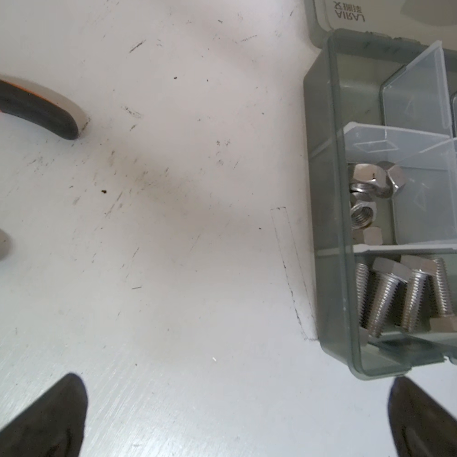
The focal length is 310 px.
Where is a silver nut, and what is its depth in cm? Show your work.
Pixel: (362, 206)
Edges: (363, 193), (363, 228)
Span in the image = 228 - 193 = 35 px
Real span ≈ 2.3 cm
Distance from the camera = focal length · real span / span in the image = 310 · 2.3 / 35 = 20.4 cm
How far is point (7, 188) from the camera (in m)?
0.177
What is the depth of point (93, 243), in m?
0.184
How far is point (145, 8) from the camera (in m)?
0.215
